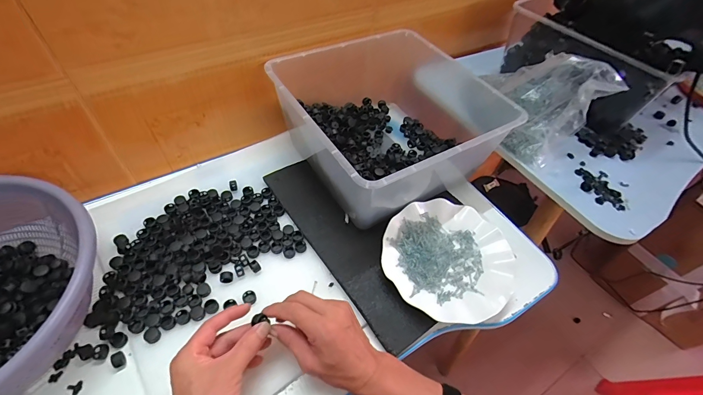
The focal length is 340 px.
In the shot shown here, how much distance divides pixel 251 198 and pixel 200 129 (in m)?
0.146

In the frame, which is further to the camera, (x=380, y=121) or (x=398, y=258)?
(x=380, y=121)

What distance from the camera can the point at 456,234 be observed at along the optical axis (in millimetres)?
527

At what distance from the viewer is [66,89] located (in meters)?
0.426

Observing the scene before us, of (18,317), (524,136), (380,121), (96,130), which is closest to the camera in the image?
(18,317)

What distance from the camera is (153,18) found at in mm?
423

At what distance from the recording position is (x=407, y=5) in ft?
2.095

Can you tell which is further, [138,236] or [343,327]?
[138,236]

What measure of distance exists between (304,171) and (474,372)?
85.7cm

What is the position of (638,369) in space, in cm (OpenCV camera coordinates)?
(94.7, 56.7, 112.9)

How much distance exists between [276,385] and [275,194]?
0.277m

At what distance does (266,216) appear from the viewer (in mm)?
529

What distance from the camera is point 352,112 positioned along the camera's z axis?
2.162 feet

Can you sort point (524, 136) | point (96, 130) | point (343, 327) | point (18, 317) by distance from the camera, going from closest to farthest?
point (343, 327) < point (18, 317) < point (96, 130) < point (524, 136)

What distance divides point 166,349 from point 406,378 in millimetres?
286

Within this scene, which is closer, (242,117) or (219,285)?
(219,285)

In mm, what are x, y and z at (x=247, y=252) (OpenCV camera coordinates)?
(-149, 78, 492)

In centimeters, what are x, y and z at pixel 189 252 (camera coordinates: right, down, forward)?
(-22.6, 7.6, 47.9)

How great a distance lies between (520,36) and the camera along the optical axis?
2.420ft

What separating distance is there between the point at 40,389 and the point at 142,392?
0.111m

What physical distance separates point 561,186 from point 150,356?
61.9 cm

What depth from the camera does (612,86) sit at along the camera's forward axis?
0.496 m

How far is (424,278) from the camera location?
47.0 cm
